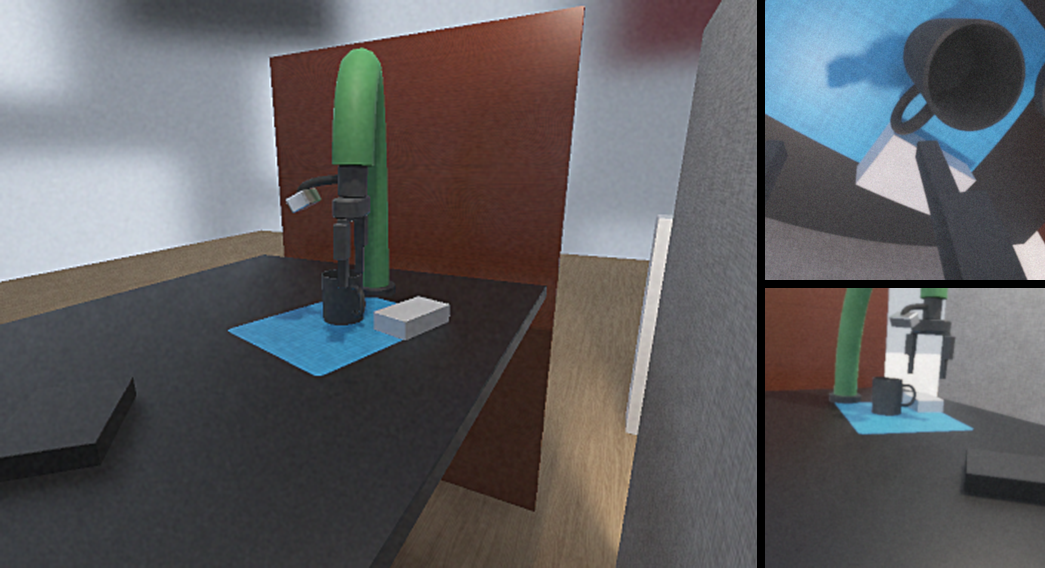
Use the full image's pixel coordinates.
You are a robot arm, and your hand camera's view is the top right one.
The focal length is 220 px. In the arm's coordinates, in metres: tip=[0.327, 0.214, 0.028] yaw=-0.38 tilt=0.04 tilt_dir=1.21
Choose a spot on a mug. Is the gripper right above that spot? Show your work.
Mug: pixel (961, 74)
Where the gripper would land: (857, 95)
Gap right in the image ≈ 0.105 m
Gap up in the image ≈ 0.027 m
Image right, in the arm's axes = (cos(yaw), sin(yaw)) = (cos(-0.38), sin(-0.38)) = (0.929, -0.371)
Image up, in the arm's axes = (-sin(yaw), cos(yaw)) = (0.371, 0.929)
Move = gap right · image right + gap up · image up = 0.105 · (0.929, -0.371) + 0.027 · (0.371, 0.929) = (0.108, -0.014) m
Target = tip + move = (0.327, 0.214) + (0.108, -0.014) = (0.435, 0.200) m
Length of the move = √(0.108² + (-0.014)²) = 0.109 m
Lined up (within 0.02 m)? 0.109 ≥ 0.02, so no
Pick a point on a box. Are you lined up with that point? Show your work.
Box: pixel (900, 170)
Where the gripper would land: (857, 95)
Gap right in the image ≈ 0.045 m
Gap up in the image ≈ -0.068 m
Image right, in the arm's axes = (cos(yaw), sin(yaw)) = (cos(-0.38), sin(-0.38)) = (0.929, -0.371)
Image up, in the arm's axes = (-sin(yaw), cos(yaw)) = (0.371, 0.929)
Move = gap right · image right + gap up · image up = 0.045 · (0.929, -0.371) + (-0.068) · (0.371, 0.929) = (0.017, -0.080) m
Target = tip + move = (0.327, 0.214) + (0.017, -0.080) = (0.344, 0.134) m
Length of the move = √(0.017² + (-0.080)²) = 0.082 m
Lined up (within 0.02 m)? 0.082 ≥ 0.02, so no
